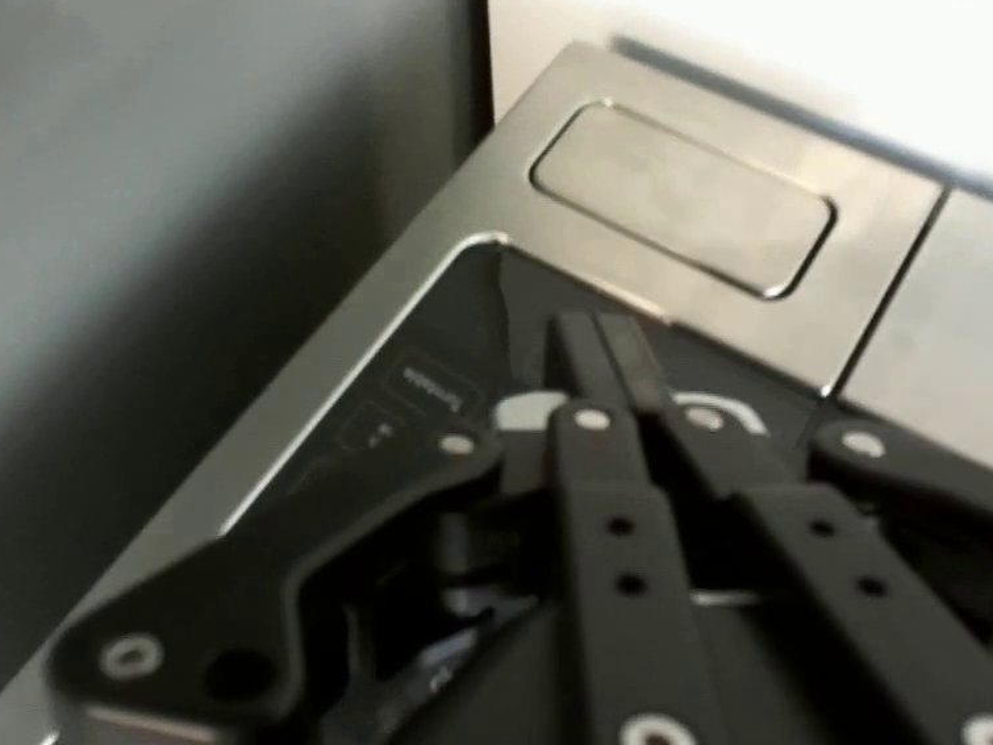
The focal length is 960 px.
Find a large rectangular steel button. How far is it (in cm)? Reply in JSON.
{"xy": [684, 199], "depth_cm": 22.0}
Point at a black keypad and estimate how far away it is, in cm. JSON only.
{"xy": [424, 387], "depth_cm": 20.1}
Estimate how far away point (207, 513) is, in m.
0.19
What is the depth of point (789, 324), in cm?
20.1
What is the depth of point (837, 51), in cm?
22.2
